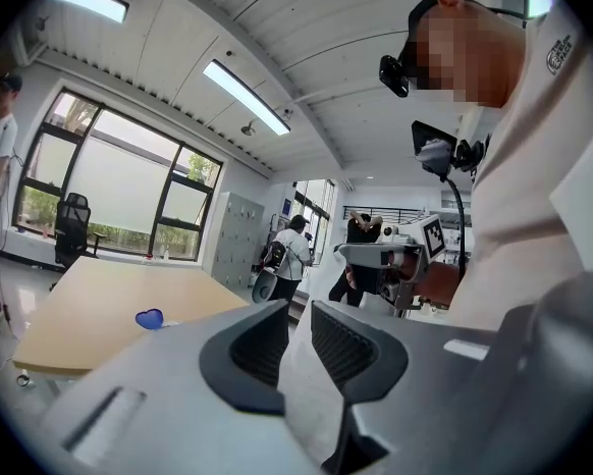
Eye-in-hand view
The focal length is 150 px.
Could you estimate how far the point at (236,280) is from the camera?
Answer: Somewhere near 3.11 m.
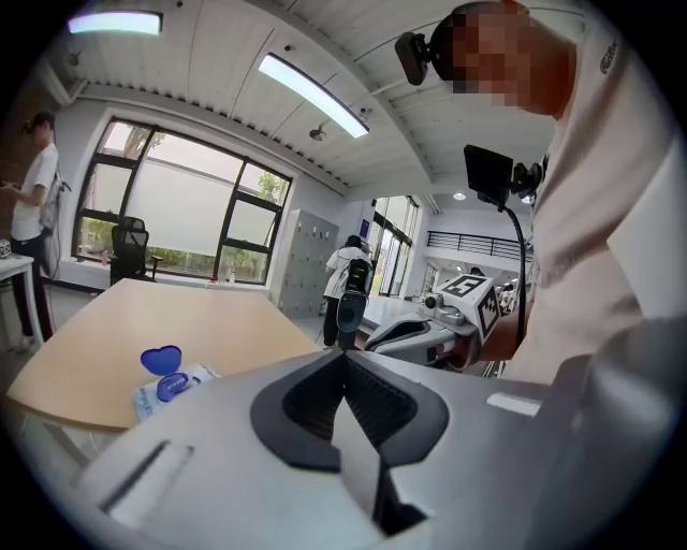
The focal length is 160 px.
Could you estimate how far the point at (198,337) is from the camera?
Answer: Somewhere near 0.46 m.
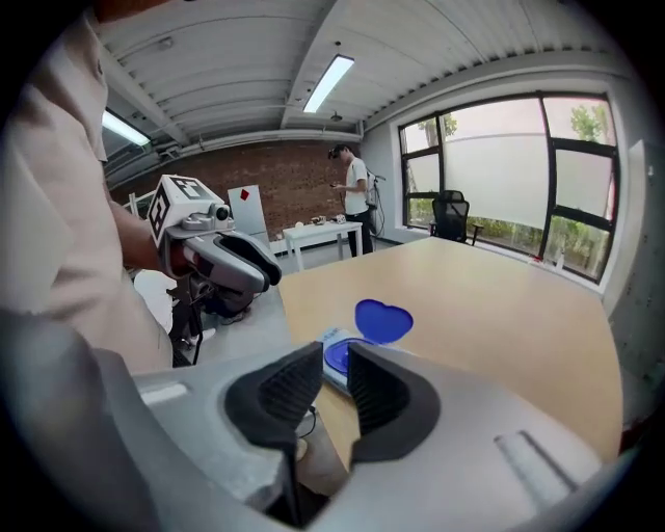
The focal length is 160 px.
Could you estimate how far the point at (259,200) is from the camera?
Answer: Somewhere near 2.50 m.
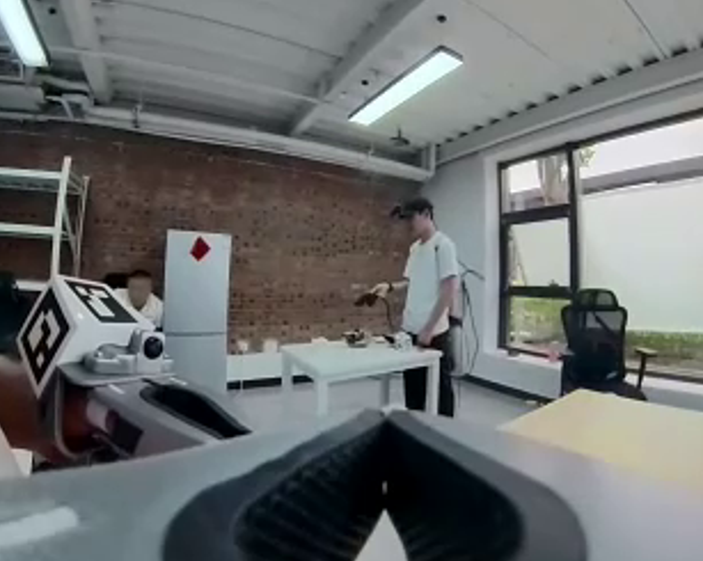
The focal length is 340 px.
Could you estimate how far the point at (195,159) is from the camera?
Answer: Somewhere near 3.31 m.
